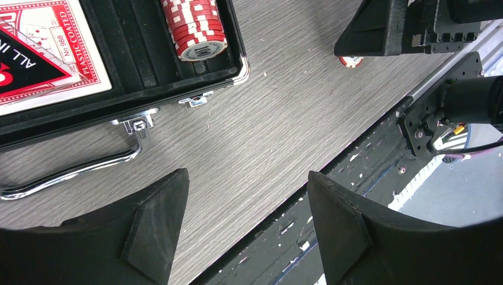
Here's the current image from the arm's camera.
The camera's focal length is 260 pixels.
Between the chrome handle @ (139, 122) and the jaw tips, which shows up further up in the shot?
the chrome handle @ (139, 122)
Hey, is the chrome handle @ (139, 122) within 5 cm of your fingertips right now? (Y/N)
N
